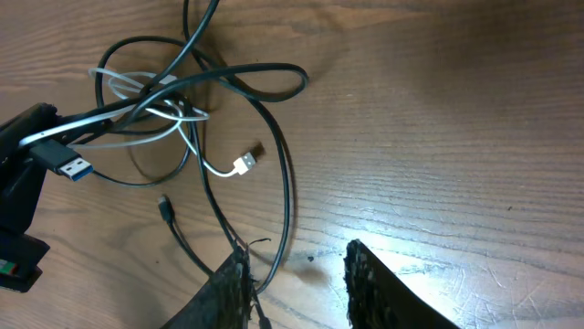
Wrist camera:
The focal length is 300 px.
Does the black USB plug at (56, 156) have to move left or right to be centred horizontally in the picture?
right
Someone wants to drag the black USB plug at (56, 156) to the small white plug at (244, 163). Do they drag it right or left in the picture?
right
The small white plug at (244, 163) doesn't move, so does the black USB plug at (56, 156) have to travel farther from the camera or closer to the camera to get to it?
farther
